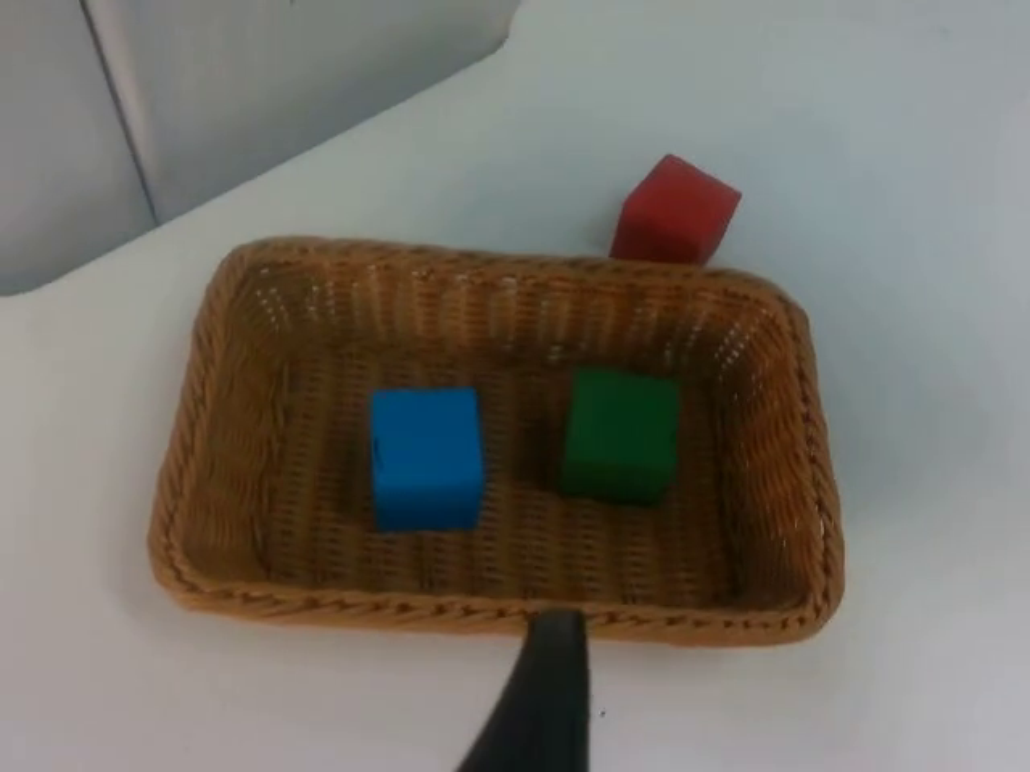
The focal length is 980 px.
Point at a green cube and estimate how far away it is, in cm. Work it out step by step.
Pixel: (623, 417)
Opposite edges: (614, 500), (630, 376)
Size in pixels = √((630 - 614)² + (500 - 376)²) = 125 px
True size ≈ 6.2 cm
Distance from the camera = focal length · true size / size in pixels = 980 · 6.2 / 125 = 48.6 cm
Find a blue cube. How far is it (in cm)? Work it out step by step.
Pixel: (427, 446)
Opposite edges: (426, 390), (429, 528)
Size in pixels = √((429 - 426)² + (528 - 390)²) = 138 px
True size ≈ 6.6 cm
Distance from the camera = focal length · true size / size in pixels = 980 · 6.6 / 138 = 46.9 cm
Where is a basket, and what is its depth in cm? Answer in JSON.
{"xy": [309, 322], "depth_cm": 50.8}
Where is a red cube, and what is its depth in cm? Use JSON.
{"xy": [678, 216], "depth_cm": 53.9}
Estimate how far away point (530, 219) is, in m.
0.593
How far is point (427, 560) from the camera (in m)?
0.465
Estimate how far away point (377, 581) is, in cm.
45.7
